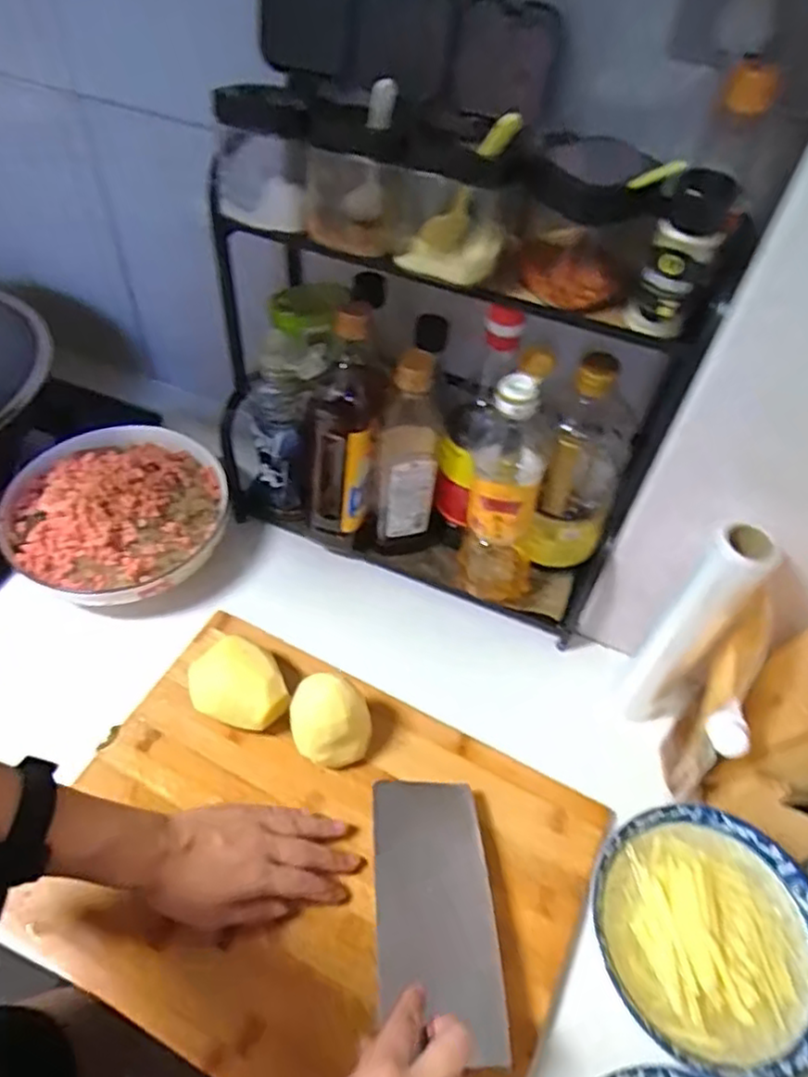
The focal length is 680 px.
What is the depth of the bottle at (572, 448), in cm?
62.6
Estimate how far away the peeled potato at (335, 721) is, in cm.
58.0
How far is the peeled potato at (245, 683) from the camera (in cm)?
60.4
